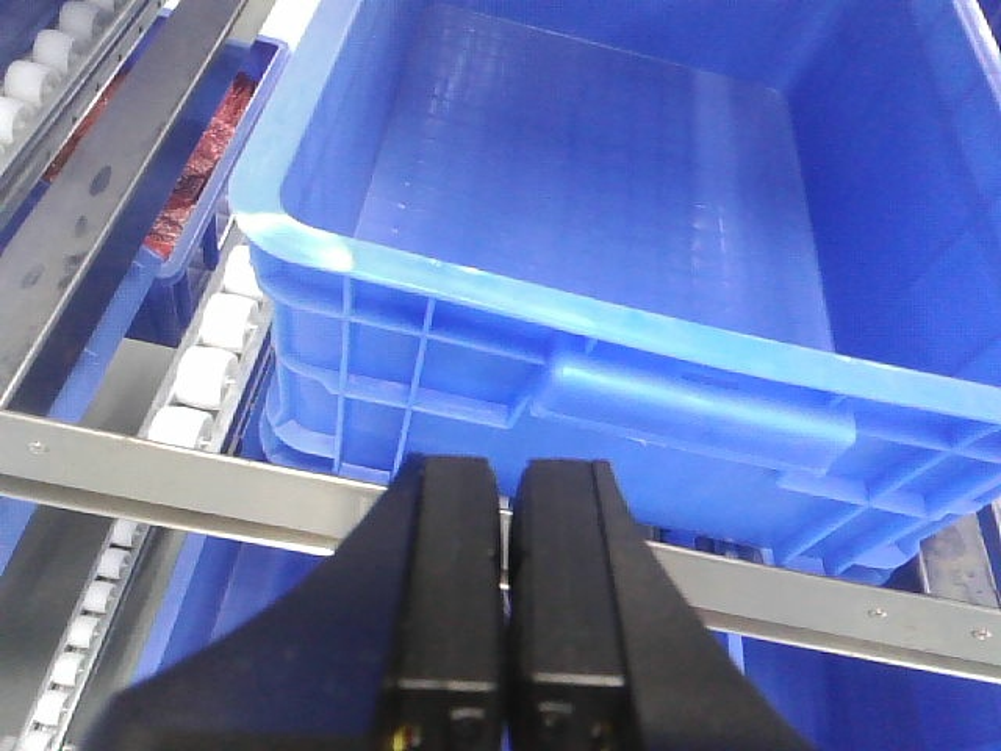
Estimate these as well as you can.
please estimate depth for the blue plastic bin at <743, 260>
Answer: 18.9 in
